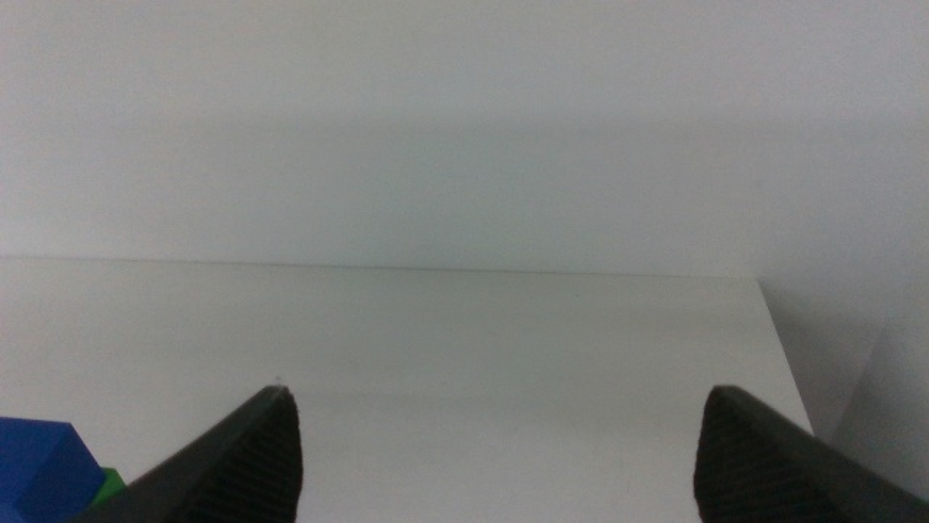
(1) Give the straight-line distance between the blue cube at (50, 469) and the tool tip. Report lengths in inches.
Solution: 12.8 in
